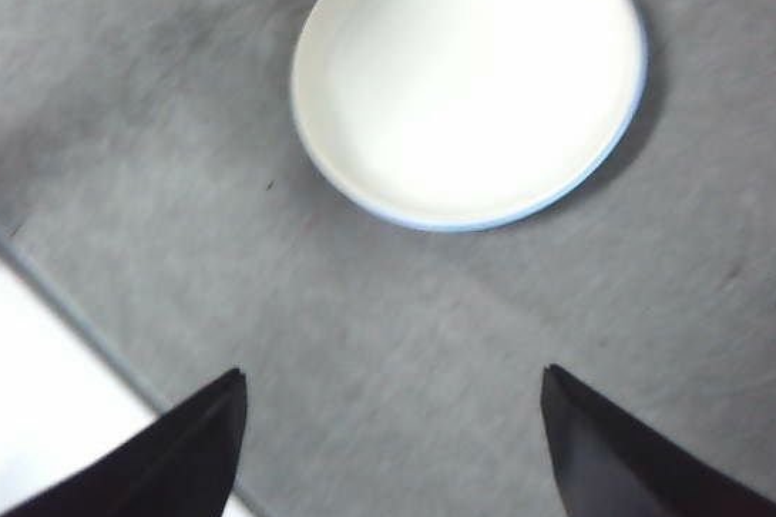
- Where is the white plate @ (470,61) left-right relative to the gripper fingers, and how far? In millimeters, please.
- 49 millimeters right or so.
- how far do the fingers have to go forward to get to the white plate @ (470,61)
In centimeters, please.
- I'd say 31.0 centimeters.
